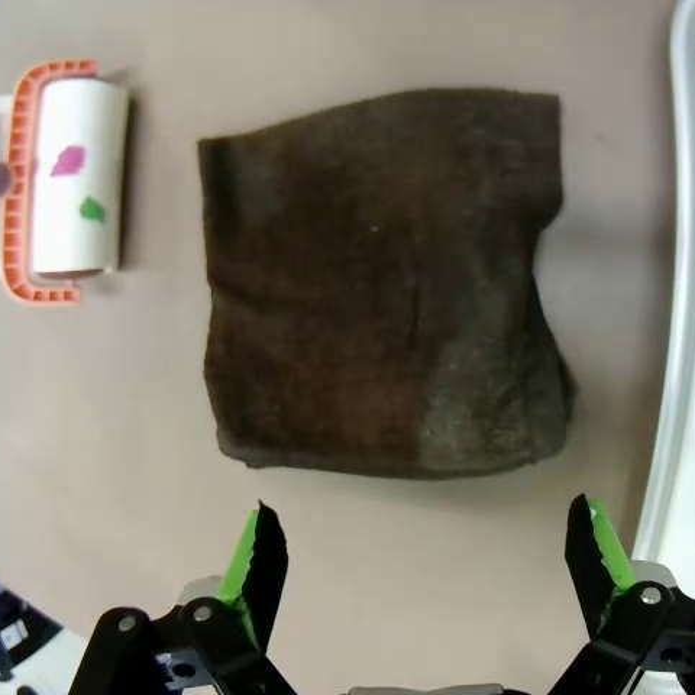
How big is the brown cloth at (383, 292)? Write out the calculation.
True size ≈ 16.4 cm
Edge pixels: (374, 98), (393, 476)
Size in the image = √((393 - 374)² + (476 - 98)²) = 378 px
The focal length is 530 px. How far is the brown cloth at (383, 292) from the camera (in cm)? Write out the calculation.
Depth = focal length × true size / size in the image = 530 × 16.4 / 378 = 23.0 cm
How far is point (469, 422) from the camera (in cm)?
20.8
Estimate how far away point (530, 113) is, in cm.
19.2
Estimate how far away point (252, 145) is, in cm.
23.2
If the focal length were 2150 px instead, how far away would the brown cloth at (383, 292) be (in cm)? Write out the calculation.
Depth = focal length × true size / size in the image = 2150 × 16.4 / 378 = 93.3 cm
